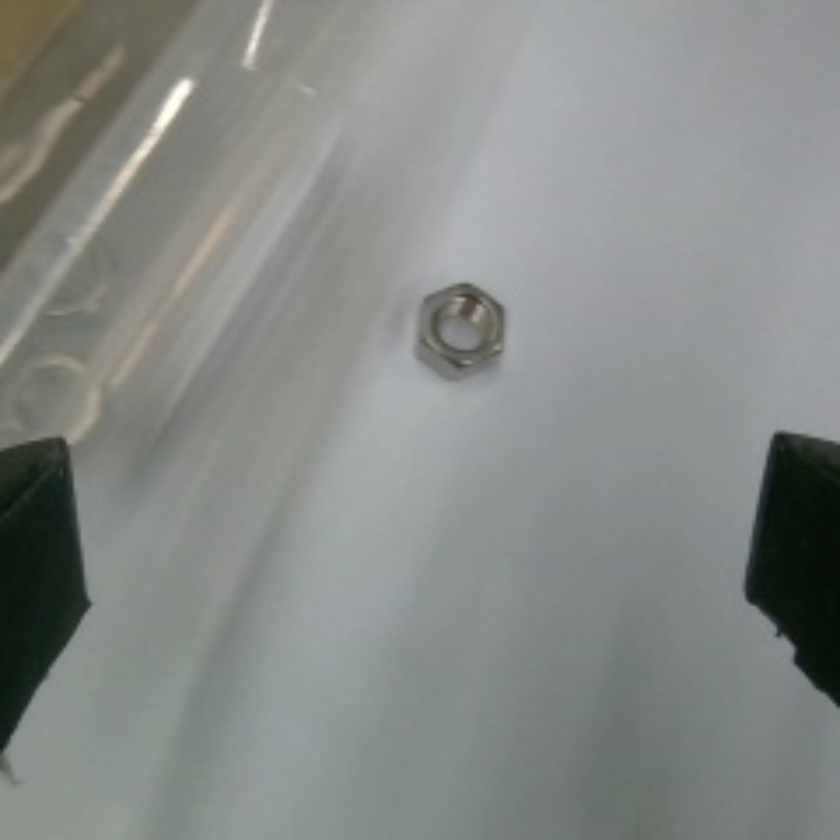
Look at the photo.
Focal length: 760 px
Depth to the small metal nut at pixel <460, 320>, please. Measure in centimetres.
20.0

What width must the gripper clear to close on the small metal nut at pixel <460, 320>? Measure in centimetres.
2.1

